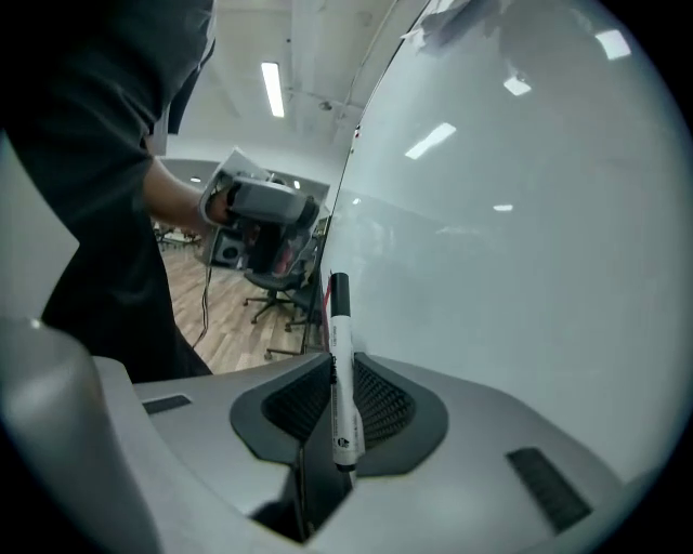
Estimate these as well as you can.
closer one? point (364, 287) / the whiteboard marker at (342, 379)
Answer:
the whiteboard marker at (342, 379)
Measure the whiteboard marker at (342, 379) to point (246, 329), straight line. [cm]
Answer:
178.9 cm
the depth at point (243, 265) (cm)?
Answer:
18.0 cm
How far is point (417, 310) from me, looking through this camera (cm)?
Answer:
12.1 cm
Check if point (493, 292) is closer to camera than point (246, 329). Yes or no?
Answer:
yes
